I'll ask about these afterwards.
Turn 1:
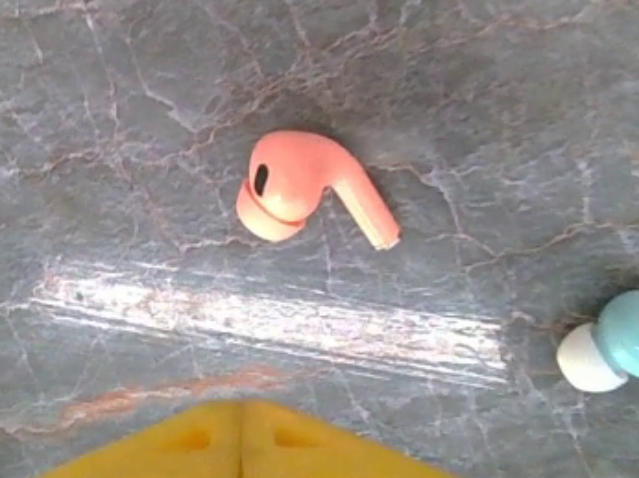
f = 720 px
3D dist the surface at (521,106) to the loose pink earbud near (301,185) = 4.2 centimetres.
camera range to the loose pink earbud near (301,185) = 13.1 centimetres.
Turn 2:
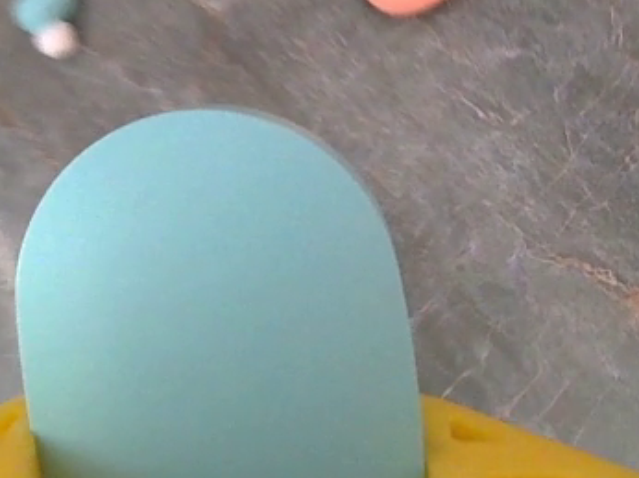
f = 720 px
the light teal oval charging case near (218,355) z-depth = 7.1 centimetres.
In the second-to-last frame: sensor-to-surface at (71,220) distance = 14.5 centimetres.
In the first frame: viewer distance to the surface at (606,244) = 14.1 centimetres.
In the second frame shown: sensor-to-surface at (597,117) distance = 20.9 centimetres.
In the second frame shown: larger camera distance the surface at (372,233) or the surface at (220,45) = The surface at (220,45).
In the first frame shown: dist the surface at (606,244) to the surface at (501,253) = 1.9 centimetres.
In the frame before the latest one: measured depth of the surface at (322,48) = 12.9 centimetres.
